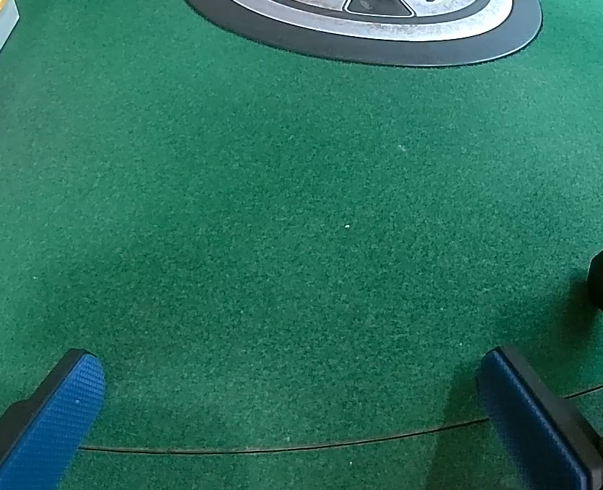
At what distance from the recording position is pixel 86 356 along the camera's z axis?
4.34 inches

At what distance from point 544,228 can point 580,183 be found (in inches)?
1.47

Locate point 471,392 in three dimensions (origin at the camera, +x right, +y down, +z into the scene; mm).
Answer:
(53, 47, 127)

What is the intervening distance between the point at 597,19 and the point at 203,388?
1.157ft

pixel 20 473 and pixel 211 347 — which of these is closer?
pixel 20 473

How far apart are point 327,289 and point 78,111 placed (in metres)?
0.141

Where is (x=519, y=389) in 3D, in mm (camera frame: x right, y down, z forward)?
(52, 35, 94)

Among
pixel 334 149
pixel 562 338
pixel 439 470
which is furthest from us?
pixel 334 149

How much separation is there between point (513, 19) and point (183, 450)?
0.935 ft

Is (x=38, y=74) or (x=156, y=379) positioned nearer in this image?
(x=156, y=379)

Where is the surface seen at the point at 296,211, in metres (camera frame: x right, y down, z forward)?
(-0.002, -0.012, 0.158)

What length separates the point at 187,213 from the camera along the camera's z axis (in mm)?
157

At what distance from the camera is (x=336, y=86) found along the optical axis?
19.2cm

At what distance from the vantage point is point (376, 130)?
17.8 centimetres

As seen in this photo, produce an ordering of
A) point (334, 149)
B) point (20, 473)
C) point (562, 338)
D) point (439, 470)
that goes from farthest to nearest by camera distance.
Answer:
point (334, 149)
point (562, 338)
point (439, 470)
point (20, 473)

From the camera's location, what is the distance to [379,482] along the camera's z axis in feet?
0.373

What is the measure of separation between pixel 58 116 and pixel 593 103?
0.278 metres

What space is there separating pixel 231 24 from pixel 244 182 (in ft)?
0.347

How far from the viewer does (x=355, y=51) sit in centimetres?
20.3

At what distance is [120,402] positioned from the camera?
12.3 centimetres

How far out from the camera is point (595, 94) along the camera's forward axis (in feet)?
0.665

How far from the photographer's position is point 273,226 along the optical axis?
0.508ft

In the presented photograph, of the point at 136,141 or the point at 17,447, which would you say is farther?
the point at 136,141
